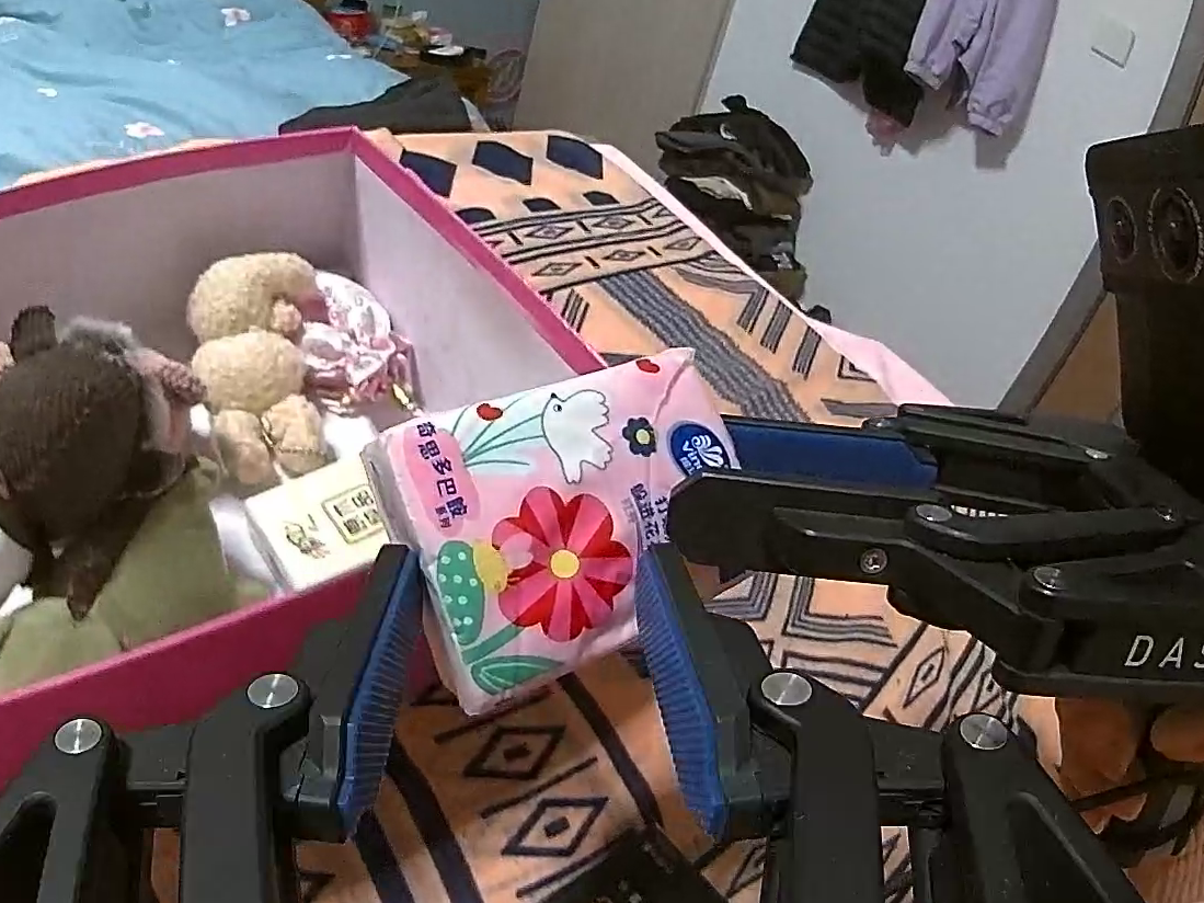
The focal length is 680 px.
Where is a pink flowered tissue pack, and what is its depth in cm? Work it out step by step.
Pixel: (531, 501)
Opposite edges: (526, 392), (618, 649)
Span in the image = sqrt((618 - 526)**2 + (649 - 392)**2) = 273 px
True span ~ 5.1 cm
Distance from the camera = focal length * true span / span in the image = 680 * 5.1 / 273 = 12.7 cm
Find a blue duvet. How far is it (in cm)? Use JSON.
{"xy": [33, 76], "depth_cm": 87.5}
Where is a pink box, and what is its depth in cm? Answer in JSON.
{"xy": [118, 239], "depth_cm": 27.4}
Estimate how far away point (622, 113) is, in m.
2.02
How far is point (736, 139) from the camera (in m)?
1.50
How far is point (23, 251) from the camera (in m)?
0.24
